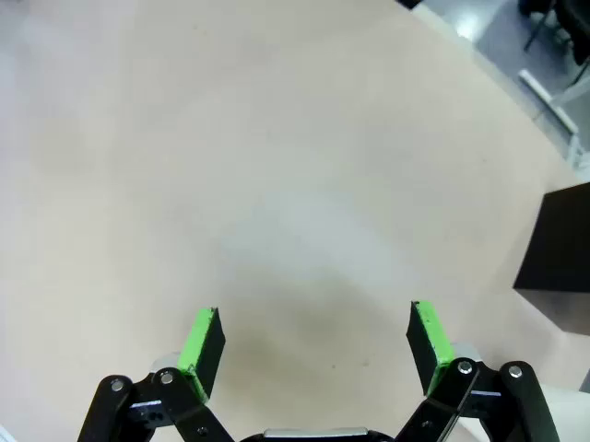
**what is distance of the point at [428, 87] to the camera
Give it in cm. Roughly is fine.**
28 cm

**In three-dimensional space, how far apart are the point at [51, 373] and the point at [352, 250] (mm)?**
280 mm

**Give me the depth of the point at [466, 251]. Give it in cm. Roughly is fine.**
27 cm

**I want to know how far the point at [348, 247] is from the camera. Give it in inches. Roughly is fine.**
10 in

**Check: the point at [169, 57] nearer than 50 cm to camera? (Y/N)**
Y

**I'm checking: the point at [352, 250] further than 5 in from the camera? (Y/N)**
Y

